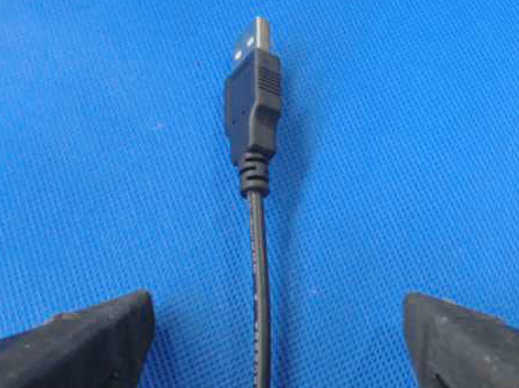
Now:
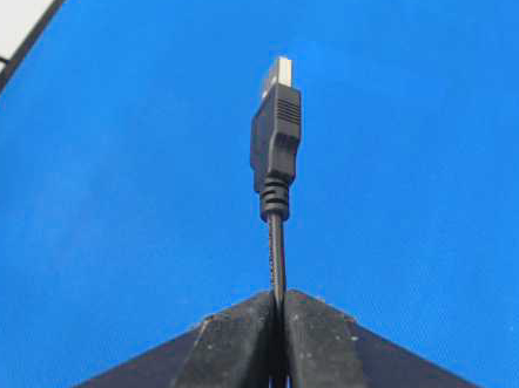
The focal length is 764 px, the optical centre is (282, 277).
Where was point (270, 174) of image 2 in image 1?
moved
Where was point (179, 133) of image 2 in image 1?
out of view
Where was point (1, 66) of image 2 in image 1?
out of view
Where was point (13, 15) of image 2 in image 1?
out of view
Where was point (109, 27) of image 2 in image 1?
out of view
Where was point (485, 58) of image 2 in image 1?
out of view
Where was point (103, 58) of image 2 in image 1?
out of view
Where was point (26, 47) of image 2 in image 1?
out of view
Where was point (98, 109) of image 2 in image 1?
out of view
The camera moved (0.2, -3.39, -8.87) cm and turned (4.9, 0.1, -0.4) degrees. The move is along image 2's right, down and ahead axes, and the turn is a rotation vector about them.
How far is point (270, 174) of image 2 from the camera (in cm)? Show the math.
In image 1: it moved, so can't triangulate
Depth ≈ 16.8 cm
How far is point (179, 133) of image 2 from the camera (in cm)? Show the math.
In image 1: out of view, so can't triangulate
Depth ≈ 32.6 cm
